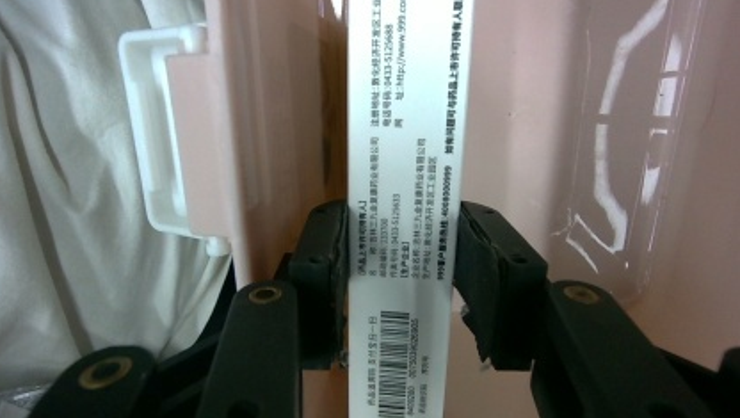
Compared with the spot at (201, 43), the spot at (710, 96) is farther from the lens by 10.4cm.
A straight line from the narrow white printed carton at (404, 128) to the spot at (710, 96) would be 16.7cm long.
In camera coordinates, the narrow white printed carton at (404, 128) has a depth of 8.0cm.
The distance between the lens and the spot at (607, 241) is 18.8cm.
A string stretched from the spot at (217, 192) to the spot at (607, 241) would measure 18.8cm.
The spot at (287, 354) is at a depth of 5.5cm.
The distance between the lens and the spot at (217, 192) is 6.7cm.
